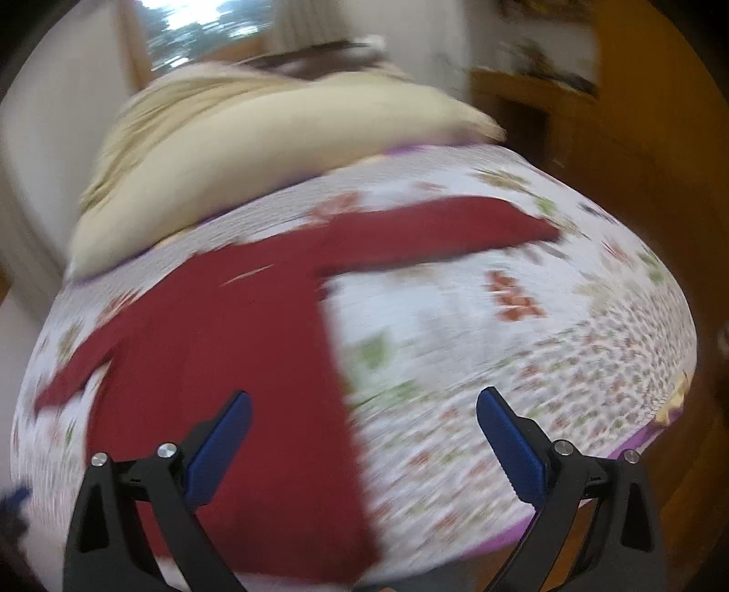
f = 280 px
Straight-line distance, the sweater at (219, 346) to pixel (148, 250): 60.0 cm.
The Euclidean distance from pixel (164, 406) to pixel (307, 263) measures 29.9 cm.
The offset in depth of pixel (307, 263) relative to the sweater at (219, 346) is 7.3 cm.
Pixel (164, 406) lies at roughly 29.0 cm from the camera.
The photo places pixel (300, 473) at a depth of 22.1 cm.
